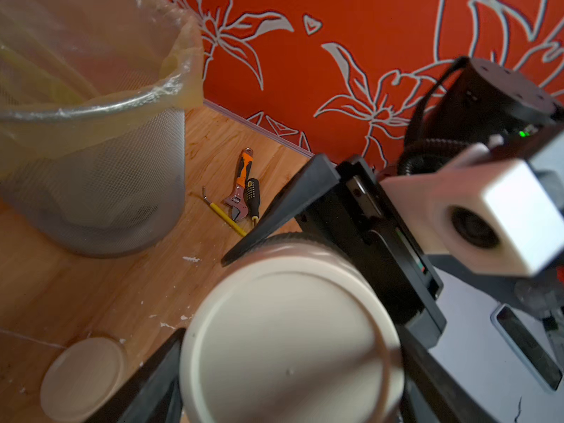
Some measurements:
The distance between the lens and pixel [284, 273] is 8.2 cm.
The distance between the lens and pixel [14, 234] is 38.1 cm.
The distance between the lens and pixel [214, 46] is 63.7 cm.
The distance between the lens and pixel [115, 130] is 21.4 cm.
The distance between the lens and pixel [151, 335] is 35.9 cm.
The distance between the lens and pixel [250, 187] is 52.2 cm.
